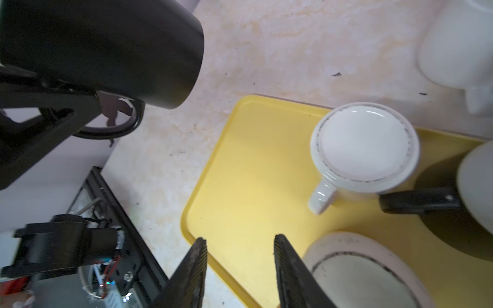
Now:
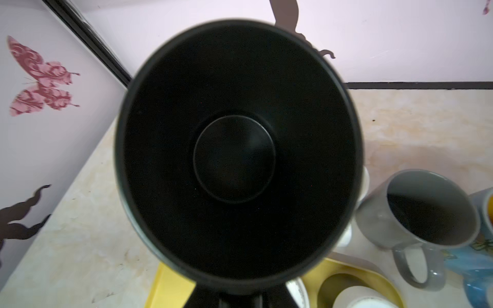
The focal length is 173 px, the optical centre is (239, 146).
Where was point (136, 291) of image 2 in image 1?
[202, 151]
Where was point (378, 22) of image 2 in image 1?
out of view
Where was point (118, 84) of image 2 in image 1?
out of view
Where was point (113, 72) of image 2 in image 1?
out of view
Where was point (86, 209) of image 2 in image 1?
hidden
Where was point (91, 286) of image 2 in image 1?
[169, 145]
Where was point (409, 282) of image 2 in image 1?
out of view
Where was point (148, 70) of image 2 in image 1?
moved
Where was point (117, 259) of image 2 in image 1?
[188, 128]
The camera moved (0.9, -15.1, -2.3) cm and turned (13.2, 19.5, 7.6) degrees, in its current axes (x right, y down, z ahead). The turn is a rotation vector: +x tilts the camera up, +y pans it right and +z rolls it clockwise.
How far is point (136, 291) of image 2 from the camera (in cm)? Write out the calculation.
Match in image 1: (202, 151)
Lens distortion: small, but non-square pixels can throw off triangulation
Depth ≈ 32.5 cm
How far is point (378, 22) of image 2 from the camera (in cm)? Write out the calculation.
Match in image 1: out of view, so can't triangulate
Depth ≈ 34.9 cm
